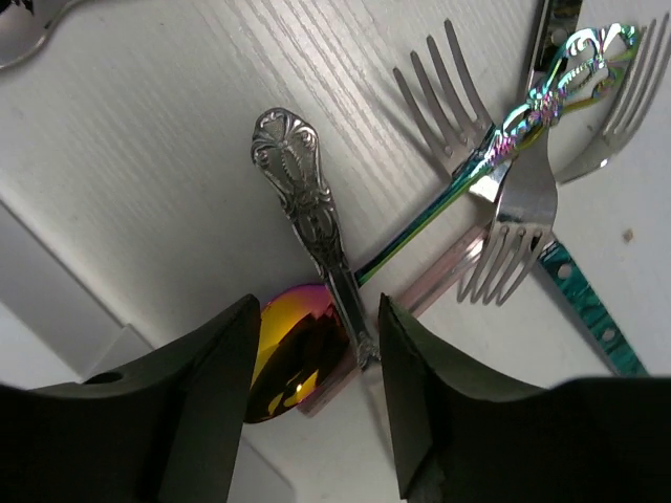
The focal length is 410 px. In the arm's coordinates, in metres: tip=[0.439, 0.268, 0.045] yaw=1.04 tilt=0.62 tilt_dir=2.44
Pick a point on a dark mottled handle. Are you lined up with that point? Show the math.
Dark mottled handle: at (556, 259)
Going straight down, the gripper lands at: (315, 287)
Offset right in the picture ≈ 0.101 m
Offset up in the picture ≈ 0.010 m
Picture right, in the arm's axes = (cos(yaw), sin(yaw)) = (cos(1.04), sin(1.04)) = (0.506, 0.862)
Picture up, in the arm's axes = (-sin(yaw), cos(yaw)) = (-0.862, 0.506)
Move = offset right × picture right + offset up × picture up = 0.101 × (0.506, 0.862) + 0.010 × (-0.862, 0.506) = (0.042, 0.092) m
Goal = tip + move = (0.439, 0.268) + (0.042, 0.092) = (0.481, 0.360) m
Distance to move = √(0.042² + 0.092²) = 0.101 m
Lined up (within 0.02 m)? 0.101 ≥ 0.02, so no
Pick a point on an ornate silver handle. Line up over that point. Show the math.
Ornate silver handle: at (285, 141)
Going straight down, the gripper lands at: (315, 287)
Offset right in the picture ≈ -0.011 m
Offset up in the picture ≈ 0.056 m
Picture right, in the arm's axes = (cos(yaw), sin(yaw)) = (cos(1.04), sin(1.04)) = (0.506, 0.862)
Picture up, in the arm's axes = (-sin(yaw), cos(yaw)) = (-0.862, 0.506)
Move = offset right × picture right + offset up × picture up = -0.011 × (0.506, 0.862) + 0.056 × (-0.862, 0.506) = (-0.054, 0.019) m
Goal = tip + move = (0.439, 0.268) + (-0.054, 0.019) = (0.385, 0.287) m
Distance to move = √((-0.054)² + 0.019²) = 0.057 m
Lined up already (within 0.02 m)? 0.057 ≥ 0.02, so no
